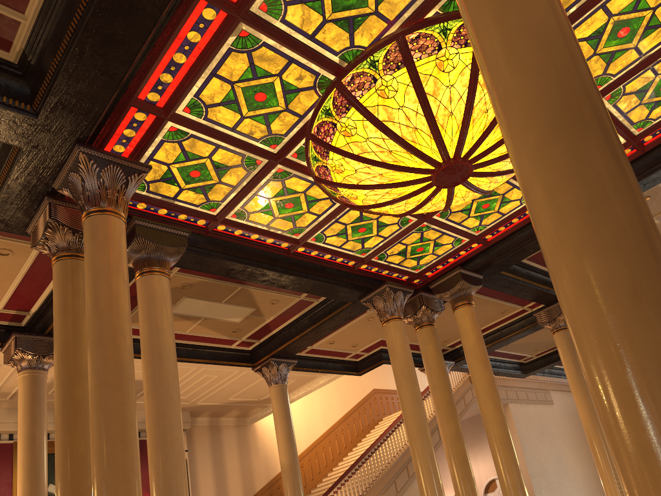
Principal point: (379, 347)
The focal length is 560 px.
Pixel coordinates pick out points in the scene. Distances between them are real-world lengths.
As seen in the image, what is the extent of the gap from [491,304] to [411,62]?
7.19 meters

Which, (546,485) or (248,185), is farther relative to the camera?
(546,485)

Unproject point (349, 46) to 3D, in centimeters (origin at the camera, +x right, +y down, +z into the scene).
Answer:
(-26, -264, 491)

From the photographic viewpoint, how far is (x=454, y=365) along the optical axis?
14.2 metres

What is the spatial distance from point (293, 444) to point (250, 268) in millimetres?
4182

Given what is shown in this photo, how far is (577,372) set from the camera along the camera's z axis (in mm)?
11068

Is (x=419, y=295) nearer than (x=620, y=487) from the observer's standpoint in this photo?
Yes

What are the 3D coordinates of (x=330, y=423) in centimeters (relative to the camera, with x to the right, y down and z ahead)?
(-141, 250, 1851)

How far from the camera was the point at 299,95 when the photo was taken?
17.4 feet

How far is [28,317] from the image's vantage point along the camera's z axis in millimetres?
8049

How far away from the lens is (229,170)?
607 centimetres

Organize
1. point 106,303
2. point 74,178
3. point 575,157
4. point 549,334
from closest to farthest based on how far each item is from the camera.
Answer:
point 575,157 → point 106,303 → point 74,178 → point 549,334

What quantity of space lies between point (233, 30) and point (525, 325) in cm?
962

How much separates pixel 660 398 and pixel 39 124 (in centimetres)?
514

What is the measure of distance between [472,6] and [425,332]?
24.3ft

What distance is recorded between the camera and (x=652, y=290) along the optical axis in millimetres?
1604

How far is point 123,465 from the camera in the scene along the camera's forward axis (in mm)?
4278

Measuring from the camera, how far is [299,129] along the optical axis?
5.72m

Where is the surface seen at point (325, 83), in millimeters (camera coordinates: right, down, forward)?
(-492, -2467, 5239)

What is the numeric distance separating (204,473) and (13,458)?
4470 mm

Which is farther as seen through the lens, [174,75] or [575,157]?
[174,75]

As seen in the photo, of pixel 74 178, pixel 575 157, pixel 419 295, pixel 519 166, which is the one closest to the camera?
pixel 575 157

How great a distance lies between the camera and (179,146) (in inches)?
220
